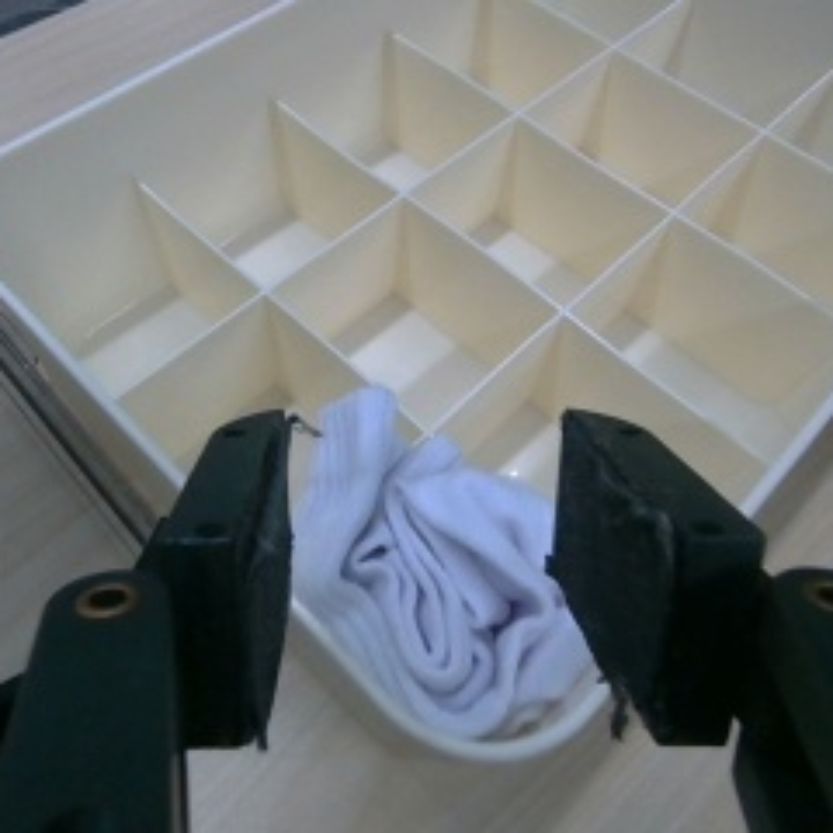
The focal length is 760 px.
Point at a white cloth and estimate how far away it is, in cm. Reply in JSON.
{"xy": [421, 532], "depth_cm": 15.6}
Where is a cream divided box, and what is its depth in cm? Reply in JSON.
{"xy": [518, 209], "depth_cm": 27.8}
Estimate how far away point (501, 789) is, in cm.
19.7
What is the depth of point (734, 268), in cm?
22.8
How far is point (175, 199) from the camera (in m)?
0.25
